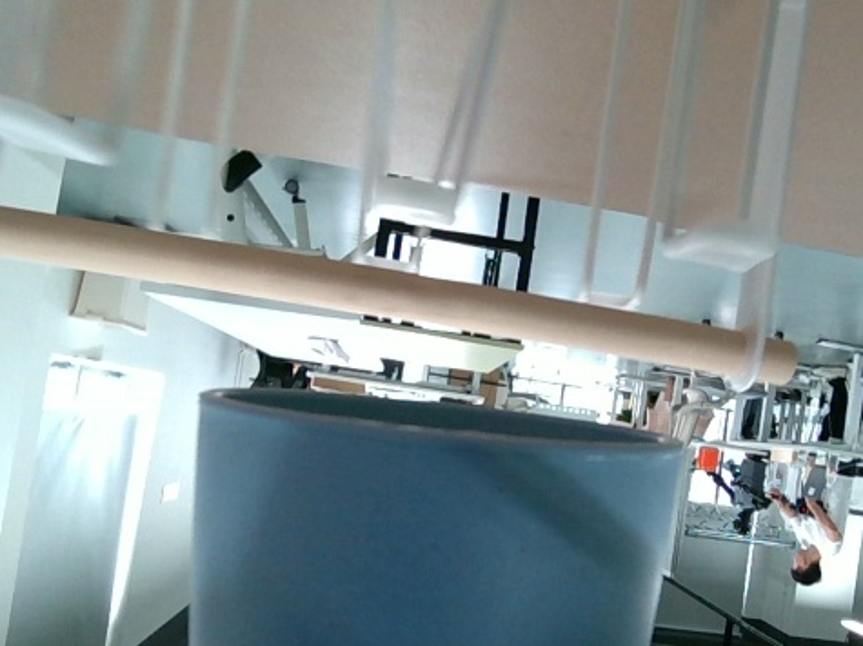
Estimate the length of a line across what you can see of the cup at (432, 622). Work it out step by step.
Real size ≈ 6.6 cm
Opposite edges: (190, 610), (651, 633)
Size in the image = √((651 − 190)² + (633 − 610)²) = 462 px
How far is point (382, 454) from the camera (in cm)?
8.1
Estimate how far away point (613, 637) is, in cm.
9.5
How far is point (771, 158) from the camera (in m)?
0.424
